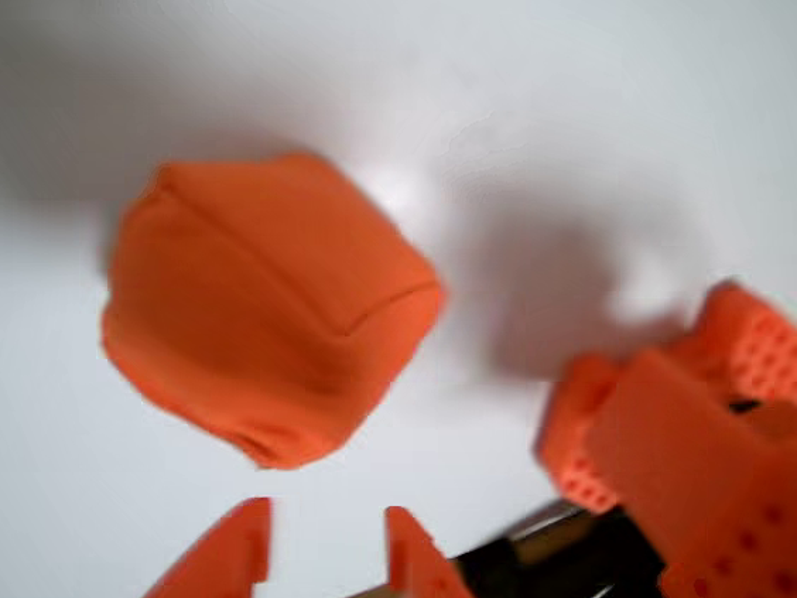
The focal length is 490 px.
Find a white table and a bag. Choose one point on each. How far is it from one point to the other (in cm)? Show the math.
White table: pixel (20, 496), depth ~ 18.6 cm
Bag: pixel (269, 304), depth ~ 9.5 cm
Difference in the image plane ~ 13.3 cm
Depth difference = 18.6 - 9.5 = 9.1 cm
Total distance = sqrt(difference in the image plane**2 + depth difference**2) = sqrt(13.3**2 + 9.1**2) = 16.1 cm
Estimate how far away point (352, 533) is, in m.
0.205
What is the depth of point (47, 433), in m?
0.175
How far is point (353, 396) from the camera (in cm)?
10.3
